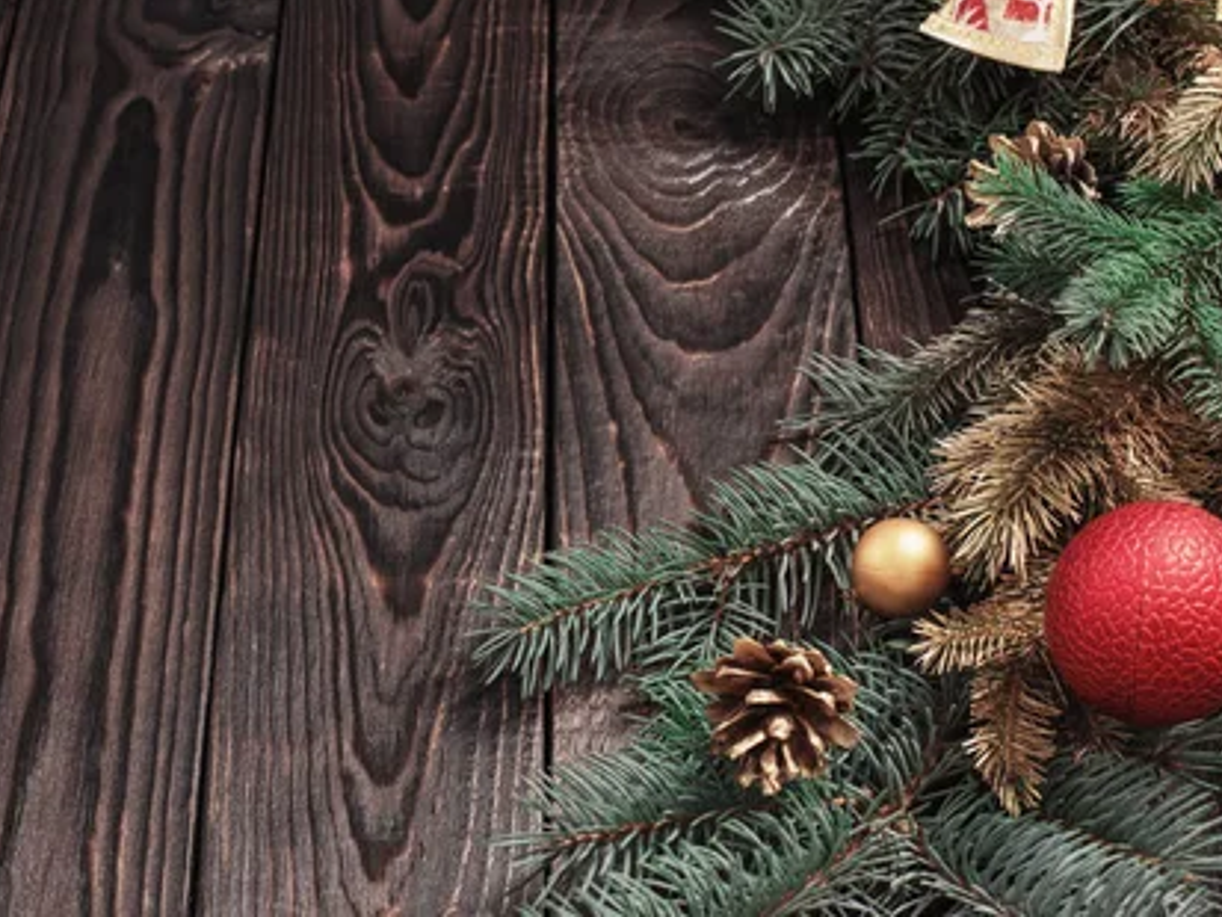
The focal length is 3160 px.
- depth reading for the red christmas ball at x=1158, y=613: 92.0 cm
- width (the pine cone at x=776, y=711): 4.6 cm
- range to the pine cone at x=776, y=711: 95.9 cm
